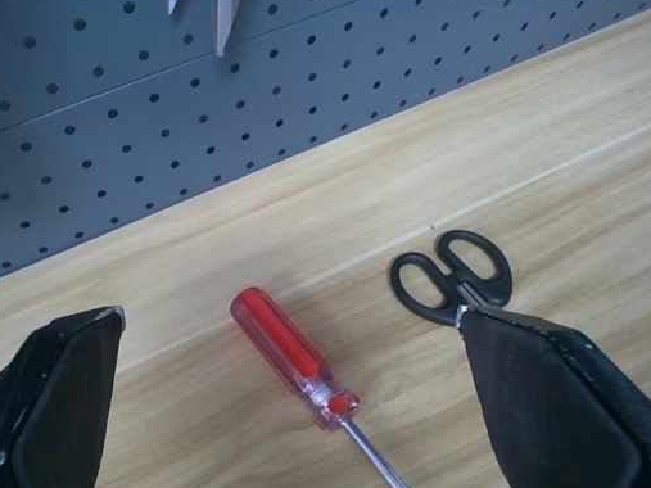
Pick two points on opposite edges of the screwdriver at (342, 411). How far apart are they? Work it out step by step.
Actual span ≈ 2.1 cm
Edges: (323, 428), (357, 399)
Span in pixels = √((357 − 323)² + (428 − 399)²) = 45 px
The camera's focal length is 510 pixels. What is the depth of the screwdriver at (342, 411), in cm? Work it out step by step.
Distance = focal length × actual span ÷ span in pixels = 510 × 2.1 ÷ 45 = 23.8 cm
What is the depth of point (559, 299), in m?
0.263
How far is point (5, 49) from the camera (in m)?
0.221
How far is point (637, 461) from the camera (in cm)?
6.0
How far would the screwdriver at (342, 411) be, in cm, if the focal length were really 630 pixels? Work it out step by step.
Distance = focal length × actual span ÷ span in pixels = 630 × 2.1 ÷ 45 = 29.4 cm
